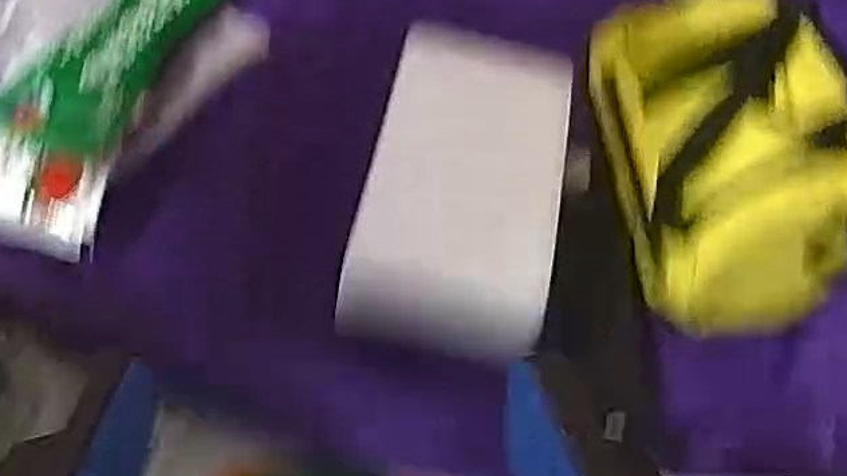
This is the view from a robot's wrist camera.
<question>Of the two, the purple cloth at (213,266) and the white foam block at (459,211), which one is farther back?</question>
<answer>the purple cloth</answer>
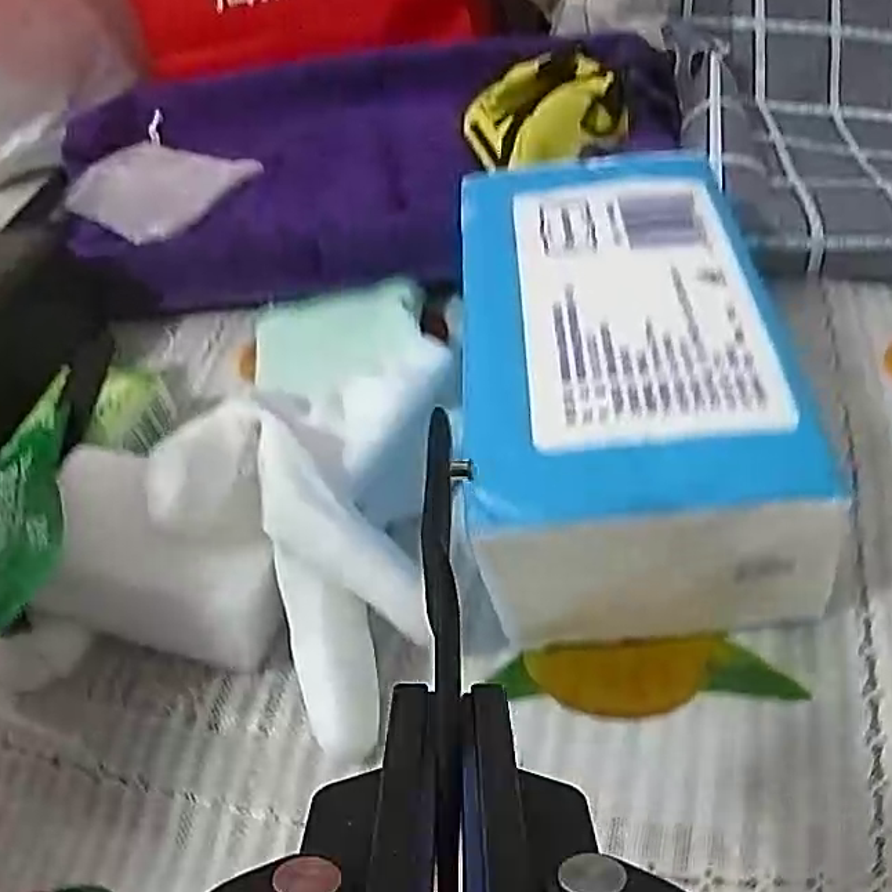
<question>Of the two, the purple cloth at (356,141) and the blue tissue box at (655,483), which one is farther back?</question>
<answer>the purple cloth</answer>
